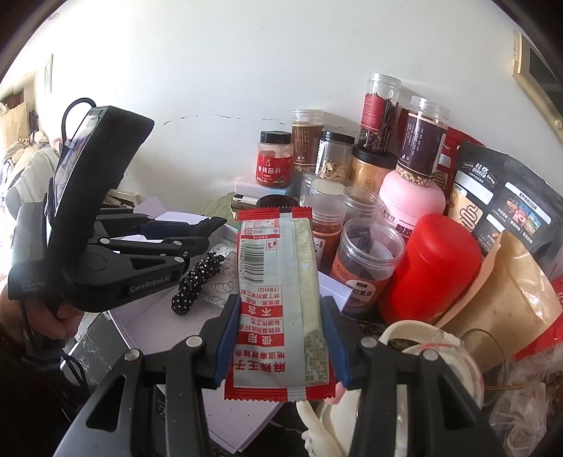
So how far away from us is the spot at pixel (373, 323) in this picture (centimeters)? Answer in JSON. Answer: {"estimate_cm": 27.8}
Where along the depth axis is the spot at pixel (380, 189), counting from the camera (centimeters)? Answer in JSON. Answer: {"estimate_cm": 30.6}
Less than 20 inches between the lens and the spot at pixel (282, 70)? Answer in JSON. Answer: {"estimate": true}
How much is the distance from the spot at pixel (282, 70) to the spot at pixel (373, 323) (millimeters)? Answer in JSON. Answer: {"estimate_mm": 478}
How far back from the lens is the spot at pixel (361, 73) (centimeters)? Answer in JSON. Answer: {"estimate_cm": 28.0}
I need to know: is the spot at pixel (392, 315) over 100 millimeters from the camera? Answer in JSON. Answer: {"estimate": true}
